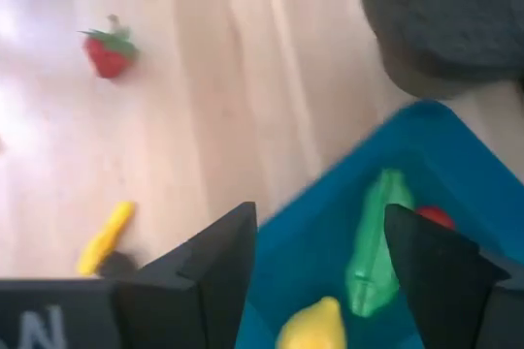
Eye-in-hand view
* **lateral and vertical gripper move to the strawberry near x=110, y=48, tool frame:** Left 157 millimeters and up 62 millimeters
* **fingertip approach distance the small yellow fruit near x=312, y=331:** 52 millimeters
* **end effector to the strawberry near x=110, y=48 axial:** 181 millimeters
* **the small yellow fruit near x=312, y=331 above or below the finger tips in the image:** Below
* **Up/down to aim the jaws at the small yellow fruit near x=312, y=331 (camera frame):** Down
